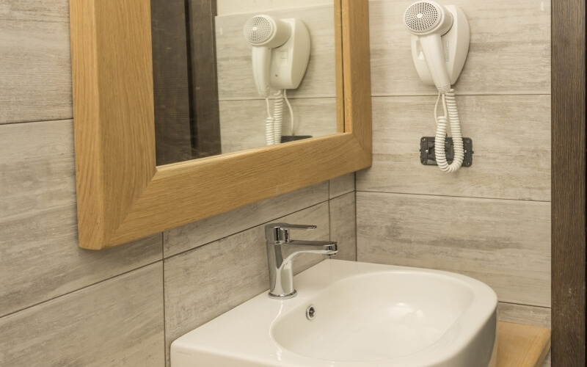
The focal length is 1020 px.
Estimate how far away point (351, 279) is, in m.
2.114
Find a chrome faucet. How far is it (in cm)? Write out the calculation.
Position in the image: (287, 255)
Edge pixels: (269, 296), (304, 225)
Size in pixels = √((304 - 269)² + (296 - 225)²) = 79 px
True size ≈ 15.2 cm
Depth = focal length × true size / size in pixels = 1020 × 15.2 / 79 = 196.3 cm
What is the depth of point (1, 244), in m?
1.514
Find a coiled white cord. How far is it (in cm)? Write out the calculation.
Position in the image: (453, 131)
Edge pixels: (447, 92), (450, 171)
Size in pixels = √((450 - 447)² + (171 - 92)²) = 79 px
True size ≈ 17.1 cm
Depth = focal length × true size / size in pixels = 1020 × 17.1 / 79 = 220.8 cm
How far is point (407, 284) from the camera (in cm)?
212.8
